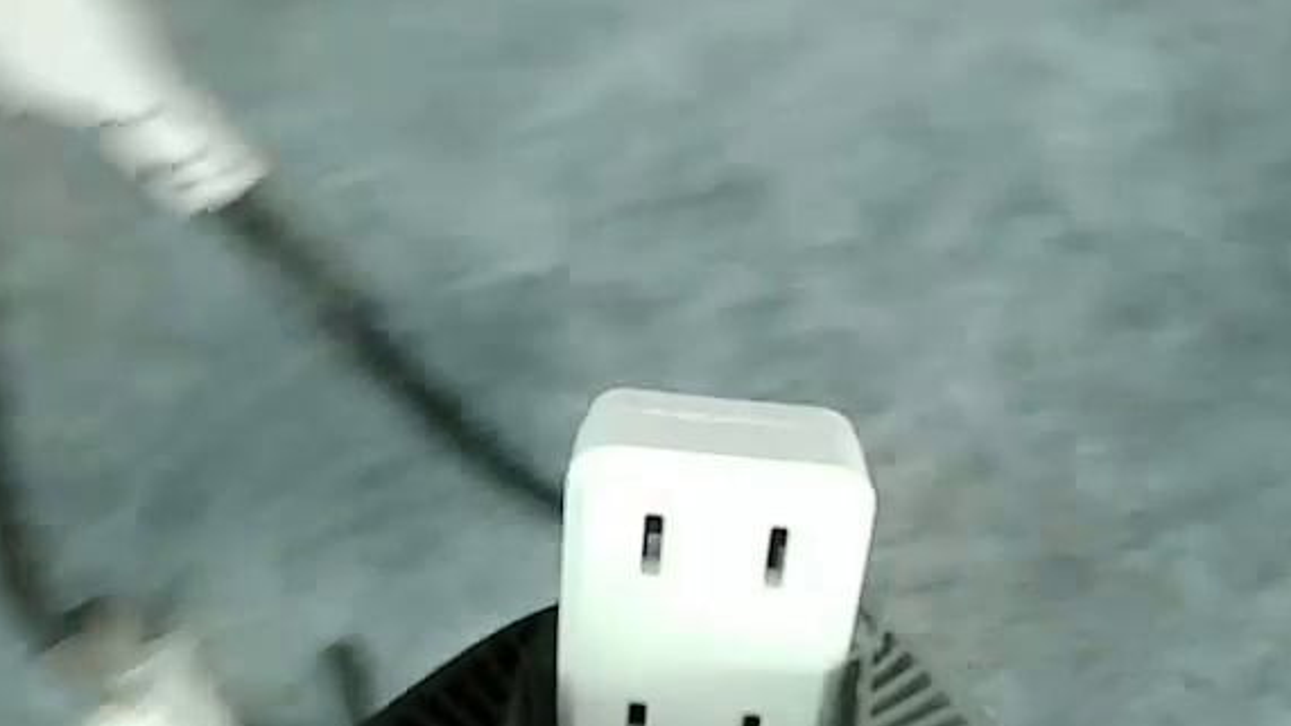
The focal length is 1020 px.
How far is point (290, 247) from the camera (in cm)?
14.7
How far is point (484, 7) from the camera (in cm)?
13.1
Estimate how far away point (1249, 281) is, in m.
0.151
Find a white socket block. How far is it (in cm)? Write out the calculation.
Pixel: (720, 516)
Edge pixels: (560, 618), (848, 646)
Span in the image = sqrt((848 - 560)^2 + (646 - 618)^2) = 289 px
Physical span: about 3.1 cm
Distance from the camera = focal length * physical span / span in the image = 1020 * 3.1 / 289 = 10.9 cm
